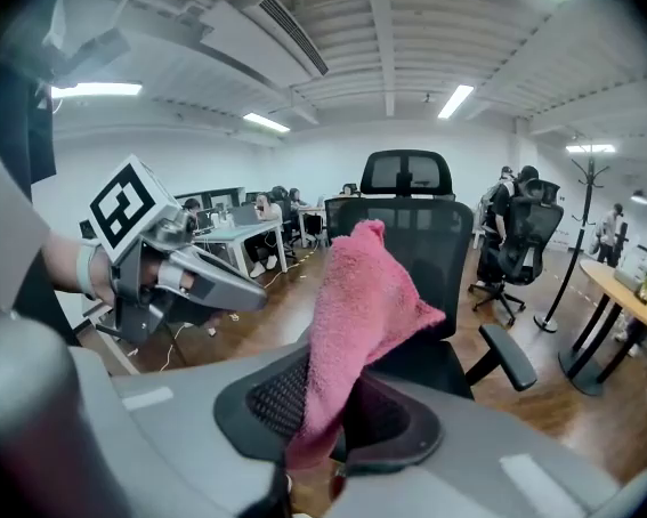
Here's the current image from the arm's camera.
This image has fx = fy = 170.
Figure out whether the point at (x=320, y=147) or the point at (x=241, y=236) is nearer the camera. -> the point at (x=241, y=236)
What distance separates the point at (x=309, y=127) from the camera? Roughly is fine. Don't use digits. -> three hundred thirty-four centimetres
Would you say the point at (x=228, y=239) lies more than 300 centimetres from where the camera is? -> no
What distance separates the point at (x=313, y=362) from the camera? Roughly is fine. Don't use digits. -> eight centimetres
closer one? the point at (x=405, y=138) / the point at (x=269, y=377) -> the point at (x=269, y=377)
